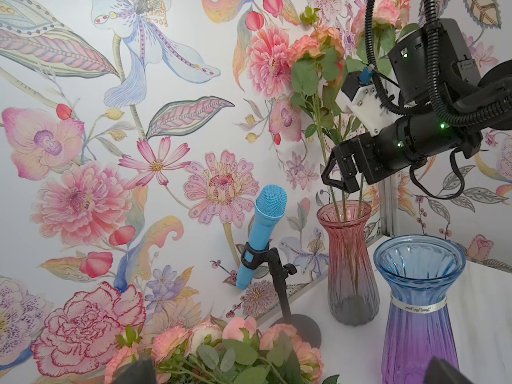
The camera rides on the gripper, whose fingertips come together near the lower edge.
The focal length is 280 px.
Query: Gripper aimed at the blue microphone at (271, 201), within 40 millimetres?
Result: no
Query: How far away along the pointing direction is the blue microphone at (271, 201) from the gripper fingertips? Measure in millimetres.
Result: approximately 319 millimetres
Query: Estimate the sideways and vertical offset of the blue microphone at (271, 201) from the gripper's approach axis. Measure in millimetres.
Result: 29 millimetres left; 78 millimetres down
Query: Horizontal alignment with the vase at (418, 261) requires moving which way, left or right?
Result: right
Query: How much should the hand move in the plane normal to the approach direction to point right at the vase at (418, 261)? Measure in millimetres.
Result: 166 millimetres right; 125 millimetres down
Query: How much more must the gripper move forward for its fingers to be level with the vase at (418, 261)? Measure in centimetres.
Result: approximately 24.1 centimetres
